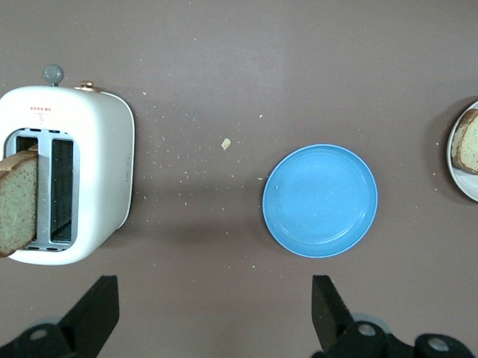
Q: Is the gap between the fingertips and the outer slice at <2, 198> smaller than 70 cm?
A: Yes.
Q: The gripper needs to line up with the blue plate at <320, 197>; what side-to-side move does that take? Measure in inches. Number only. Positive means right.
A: 6.1
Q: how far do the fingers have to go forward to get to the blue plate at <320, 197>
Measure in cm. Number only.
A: 40.8
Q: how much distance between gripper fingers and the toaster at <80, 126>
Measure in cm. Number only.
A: 30.2
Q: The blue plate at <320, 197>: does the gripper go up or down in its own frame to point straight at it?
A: down
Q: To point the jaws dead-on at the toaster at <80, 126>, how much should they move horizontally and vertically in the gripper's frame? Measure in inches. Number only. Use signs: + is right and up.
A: -6.9, 3.1
